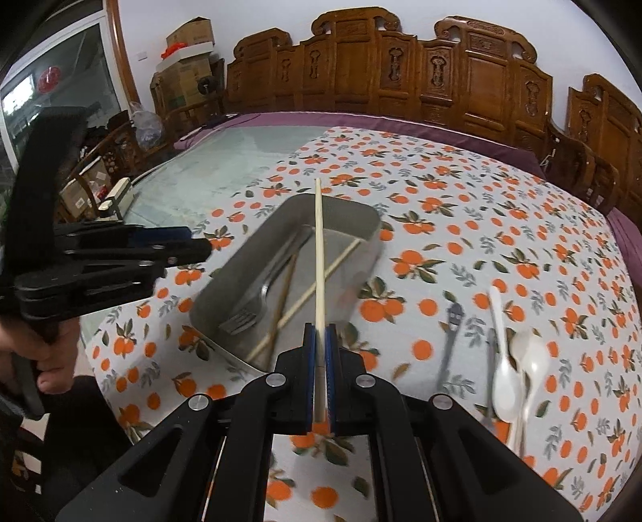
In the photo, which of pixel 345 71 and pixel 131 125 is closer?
pixel 131 125

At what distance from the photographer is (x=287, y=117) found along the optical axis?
1.18 meters

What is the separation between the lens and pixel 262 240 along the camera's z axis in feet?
0.91

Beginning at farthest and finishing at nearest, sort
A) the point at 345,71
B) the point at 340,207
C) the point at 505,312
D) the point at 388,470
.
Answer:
the point at 345,71, the point at 340,207, the point at 505,312, the point at 388,470

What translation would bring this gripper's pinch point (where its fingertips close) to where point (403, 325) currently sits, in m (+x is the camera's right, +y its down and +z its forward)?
(0.081, 0.017, 0.099)

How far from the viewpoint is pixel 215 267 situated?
1.021ft

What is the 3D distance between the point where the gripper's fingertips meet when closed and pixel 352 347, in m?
0.10

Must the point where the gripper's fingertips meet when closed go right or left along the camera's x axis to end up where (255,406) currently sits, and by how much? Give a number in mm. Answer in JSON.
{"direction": "left", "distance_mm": 20}

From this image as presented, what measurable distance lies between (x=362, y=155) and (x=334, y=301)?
369 millimetres

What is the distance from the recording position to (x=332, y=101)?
115.9cm

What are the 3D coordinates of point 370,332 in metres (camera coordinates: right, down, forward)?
(0.049, 0.059, 0.228)

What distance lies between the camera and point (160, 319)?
26.3cm

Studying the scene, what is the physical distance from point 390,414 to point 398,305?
0.19 m

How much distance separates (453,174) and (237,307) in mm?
444

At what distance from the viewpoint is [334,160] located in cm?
47.5

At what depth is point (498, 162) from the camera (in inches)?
17.60

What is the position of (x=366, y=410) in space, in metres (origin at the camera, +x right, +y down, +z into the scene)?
(0.015, 0.045, 0.069)

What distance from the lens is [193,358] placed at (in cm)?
22.6

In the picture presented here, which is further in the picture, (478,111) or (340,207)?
(478,111)

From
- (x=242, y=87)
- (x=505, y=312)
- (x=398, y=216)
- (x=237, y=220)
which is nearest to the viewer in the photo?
(x=505, y=312)

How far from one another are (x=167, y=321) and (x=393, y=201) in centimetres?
36.0

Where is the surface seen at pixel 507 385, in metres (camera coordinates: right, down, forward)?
(0.174, 0.106, 0.161)

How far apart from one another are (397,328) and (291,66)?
1.62m

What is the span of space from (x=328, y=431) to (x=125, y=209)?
2.246 ft

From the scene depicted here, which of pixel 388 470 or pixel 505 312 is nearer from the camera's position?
pixel 388 470

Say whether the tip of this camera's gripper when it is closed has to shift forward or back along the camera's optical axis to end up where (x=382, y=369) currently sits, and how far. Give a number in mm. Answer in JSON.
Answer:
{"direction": "forward", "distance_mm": 74}

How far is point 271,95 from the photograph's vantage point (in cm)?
131.6
